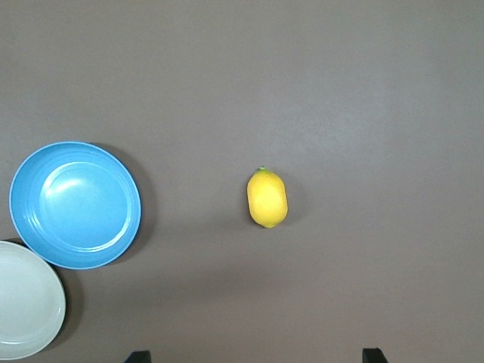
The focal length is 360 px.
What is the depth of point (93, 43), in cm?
53.7
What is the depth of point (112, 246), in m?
0.57
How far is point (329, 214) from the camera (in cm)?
58.8
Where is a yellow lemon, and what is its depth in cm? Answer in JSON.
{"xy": [266, 198], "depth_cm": 52.1}
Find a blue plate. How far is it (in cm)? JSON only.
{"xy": [74, 204], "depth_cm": 56.6}
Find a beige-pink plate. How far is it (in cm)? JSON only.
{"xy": [16, 298], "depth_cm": 58.3}
